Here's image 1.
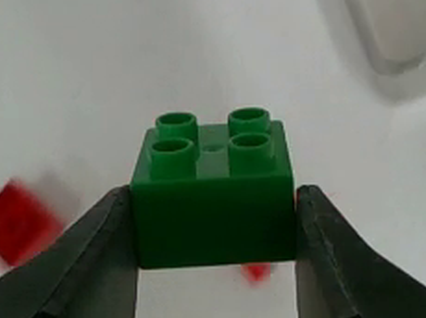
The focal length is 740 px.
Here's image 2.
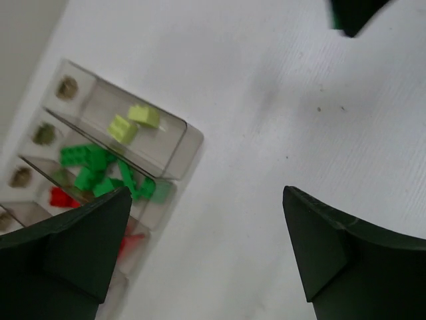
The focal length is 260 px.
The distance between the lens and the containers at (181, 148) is 0.321 m.
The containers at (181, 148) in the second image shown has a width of 0.091 m.
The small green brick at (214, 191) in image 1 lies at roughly 0.141 m from the camera.
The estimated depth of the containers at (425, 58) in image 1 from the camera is 0.339 m.
